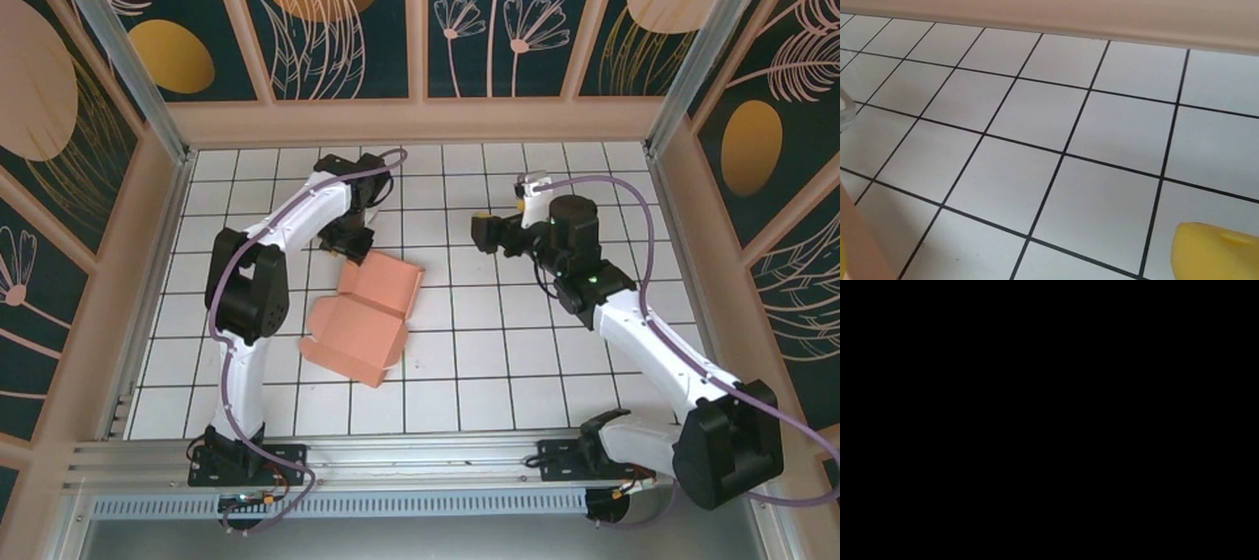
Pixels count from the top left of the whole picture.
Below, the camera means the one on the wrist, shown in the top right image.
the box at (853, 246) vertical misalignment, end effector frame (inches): down by 5.9
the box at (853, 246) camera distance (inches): 11.2
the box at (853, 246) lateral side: left
